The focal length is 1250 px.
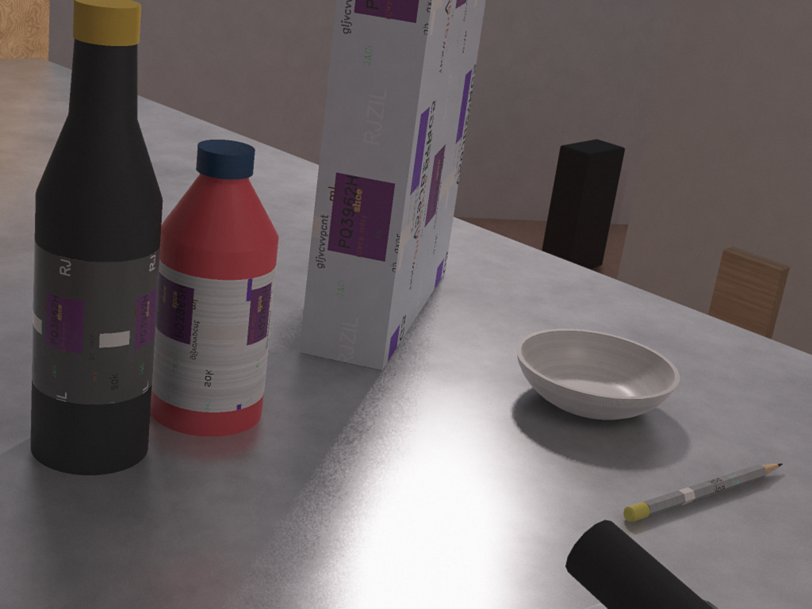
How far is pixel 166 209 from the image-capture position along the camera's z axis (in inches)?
40.55

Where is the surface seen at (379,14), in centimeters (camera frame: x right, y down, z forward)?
(-1.5, -16.6, 71.4)

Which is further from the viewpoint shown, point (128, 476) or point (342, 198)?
point (342, 198)

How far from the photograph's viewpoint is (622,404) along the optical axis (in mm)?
733

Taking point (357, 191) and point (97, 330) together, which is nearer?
point (97, 330)

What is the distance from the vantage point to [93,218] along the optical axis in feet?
1.90

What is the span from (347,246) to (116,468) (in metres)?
0.21

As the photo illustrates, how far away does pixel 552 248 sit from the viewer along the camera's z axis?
3706mm

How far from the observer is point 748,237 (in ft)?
9.12

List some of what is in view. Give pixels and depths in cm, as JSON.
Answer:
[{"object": "pencil", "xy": [697, 492], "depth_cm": 68.1}, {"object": "bowl", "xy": [595, 373], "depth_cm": 81.4}]

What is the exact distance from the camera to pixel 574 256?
368.4cm

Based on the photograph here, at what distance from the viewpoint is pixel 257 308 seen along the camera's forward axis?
667 millimetres

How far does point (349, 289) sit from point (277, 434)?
0.12 metres

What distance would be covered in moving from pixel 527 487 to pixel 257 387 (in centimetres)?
15.8

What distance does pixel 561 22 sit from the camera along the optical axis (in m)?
3.93

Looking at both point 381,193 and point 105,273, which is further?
point 381,193

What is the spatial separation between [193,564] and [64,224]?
0.17 meters

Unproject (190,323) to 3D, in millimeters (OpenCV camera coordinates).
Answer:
(-113, 10, 657)
